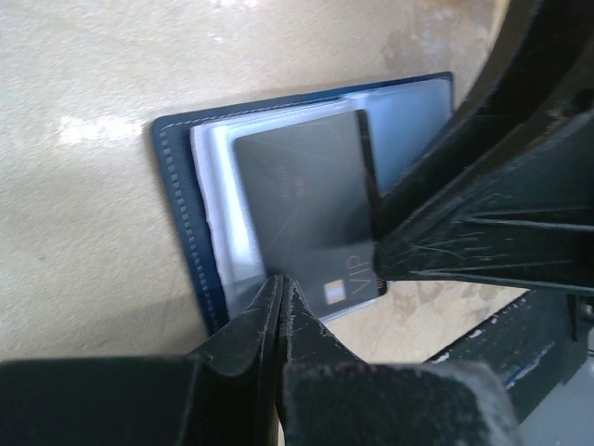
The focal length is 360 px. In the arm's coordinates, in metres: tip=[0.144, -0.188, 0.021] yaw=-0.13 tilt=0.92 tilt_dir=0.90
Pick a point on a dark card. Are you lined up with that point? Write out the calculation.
Dark card: at (303, 177)
Where the gripper would land if lowered straight down: (270, 280)
Offset right in the picture ≈ 0.005 m
Offset up in the picture ≈ 0.044 m
Picture right, in the arm's axes = (cos(yaw), sin(yaw)) = (cos(-0.13), sin(-0.13)) = (0.992, -0.130)
Picture up, in the arm's axes = (-sin(yaw), cos(yaw)) = (0.130, 0.992)
Move = offset right × picture right + offset up × picture up = 0.005 × (0.992, -0.130) + 0.044 × (0.130, 0.992) = (0.011, 0.043) m
New position = tip + move = (0.144, -0.188) + (0.011, 0.043) = (0.155, -0.145) m
Distance to move = √(0.011² + 0.043²) = 0.044 m
Lined up (within 0.02 m)? 0.044 ≥ 0.02, so no
